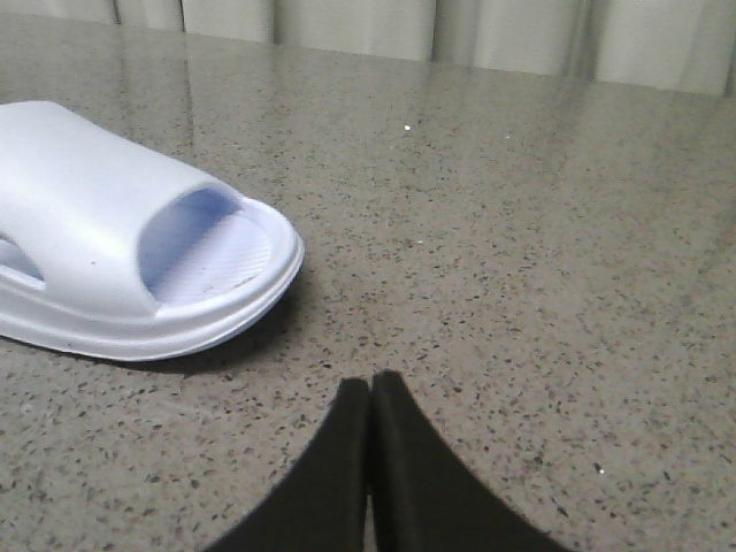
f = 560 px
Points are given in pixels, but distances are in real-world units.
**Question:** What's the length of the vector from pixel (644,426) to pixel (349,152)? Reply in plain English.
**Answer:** The distance is about 24.4cm.

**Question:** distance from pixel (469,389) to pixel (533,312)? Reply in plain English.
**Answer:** ~5.8cm

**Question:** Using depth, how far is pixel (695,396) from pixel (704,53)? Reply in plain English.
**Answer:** They're about 49.5cm apart.

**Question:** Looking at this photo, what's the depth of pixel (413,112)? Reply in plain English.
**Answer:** It's roughly 45.1cm from the lens.

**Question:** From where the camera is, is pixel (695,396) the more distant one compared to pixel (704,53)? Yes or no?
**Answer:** no

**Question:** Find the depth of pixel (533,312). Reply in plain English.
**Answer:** Looks like 23.8cm.

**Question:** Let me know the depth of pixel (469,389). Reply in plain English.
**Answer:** That's 19.7cm.

